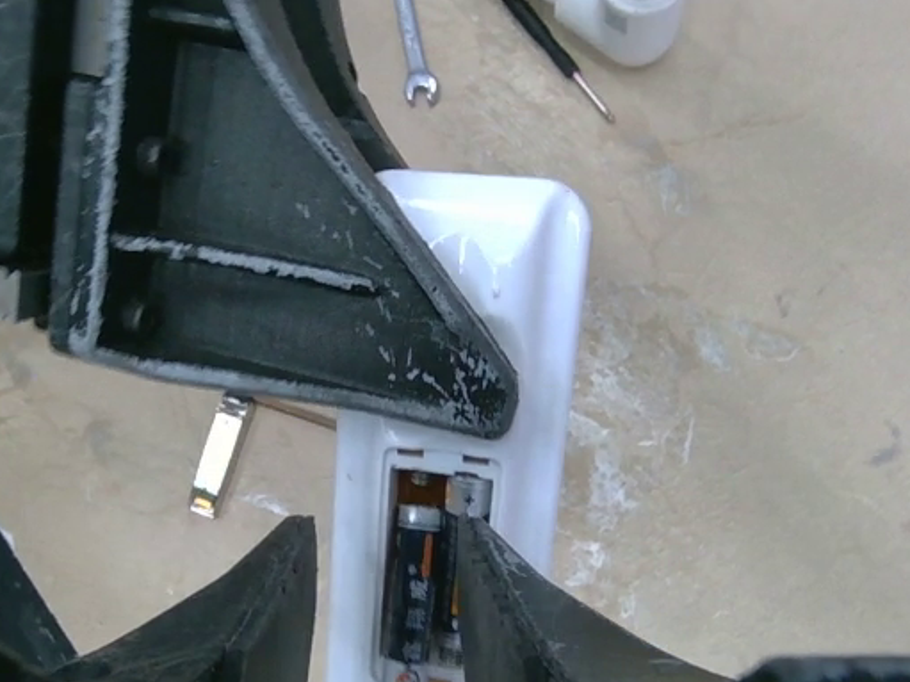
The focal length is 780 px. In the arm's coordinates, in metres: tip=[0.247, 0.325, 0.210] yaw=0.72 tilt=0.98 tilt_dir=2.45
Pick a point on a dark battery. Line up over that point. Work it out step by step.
Dark battery: at (419, 520)
Where the gripper would land: (400, 533)
Error right in the picture ≈ 0.003 m
Error up in the picture ≈ 0.002 m
Picture right, in the arm's axes = (cos(yaw), sin(yaw)) = (cos(0.72), sin(0.72)) = (0.752, 0.659)
Picture up, in the arm's axes = (-sin(yaw), cos(yaw)) = (-0.659, 0.752)
Move = error right × picture right + error up × picture up = 0.003 × (0.752, 0.659) + 0.002 × (-0.659, 0.752) = (0.001, 0.003) m
New position = tip + move = (0.247, 0.325) + (0.001, 0.003) = (0.248, 0.328) m
Length of the move = √(0.001² + 0.003²) = 0.003 m
Lined up already (within 0.02 m)? 0.003 < 0.02, so yes
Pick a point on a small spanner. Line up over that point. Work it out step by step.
Small spanner: at (419, 84)
Where the gripper would land: (400, 533)
Error right in the picture ≈ -0.027 m (measured parallel to the ground, though from here the point appears right of the landing spot)
Error up in the picture ≈ 0.200 m
Picture right, in the arm's axes = (cos(yaw), sin(yaw)) = (cos(0.72), sin(0.72)) = (0.752, 0.659)
Picture up, in the arm's axes = (-sin(yaw), cos(yaw)) = (-0.659, 0.752)
Move = error right × picture right + error up × picture up = -0.027 × (0.752, 0.659) + 0.200 × (-0.659, 0.752) = (-0.152, 0.133) m
New position = tip + move = (0.247, 0.325) + (-0.152, 0.133) = (0.095, 0.458) m
Length of the move = √((-0.152)² + 0.133²) = 0.202 m
Lined up already (within 0.02 m)? 0.202 ≥ 0.02, so no
